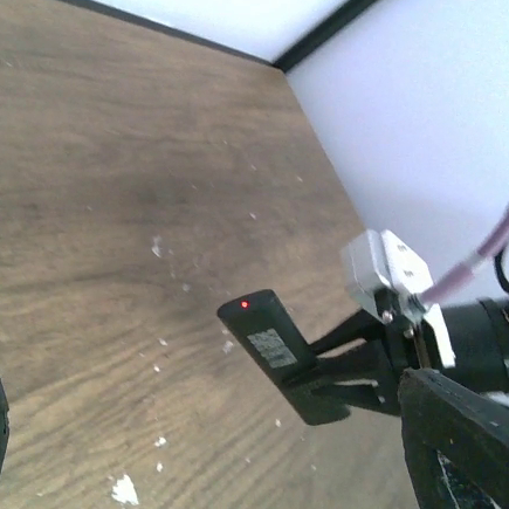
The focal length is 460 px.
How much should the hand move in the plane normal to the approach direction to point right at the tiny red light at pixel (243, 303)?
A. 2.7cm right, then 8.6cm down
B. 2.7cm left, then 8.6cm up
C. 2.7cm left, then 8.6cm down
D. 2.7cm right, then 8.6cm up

A

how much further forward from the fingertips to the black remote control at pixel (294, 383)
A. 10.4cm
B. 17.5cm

B

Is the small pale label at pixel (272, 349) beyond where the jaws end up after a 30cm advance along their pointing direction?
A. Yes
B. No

B

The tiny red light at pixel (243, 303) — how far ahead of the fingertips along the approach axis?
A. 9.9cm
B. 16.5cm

B

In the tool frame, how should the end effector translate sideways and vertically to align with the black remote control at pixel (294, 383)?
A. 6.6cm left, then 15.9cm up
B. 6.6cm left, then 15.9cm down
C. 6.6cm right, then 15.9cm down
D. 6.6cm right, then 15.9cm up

C

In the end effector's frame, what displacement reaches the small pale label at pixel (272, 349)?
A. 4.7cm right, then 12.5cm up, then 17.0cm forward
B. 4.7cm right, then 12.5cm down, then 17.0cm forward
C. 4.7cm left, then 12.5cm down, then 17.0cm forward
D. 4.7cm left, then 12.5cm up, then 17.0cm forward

B

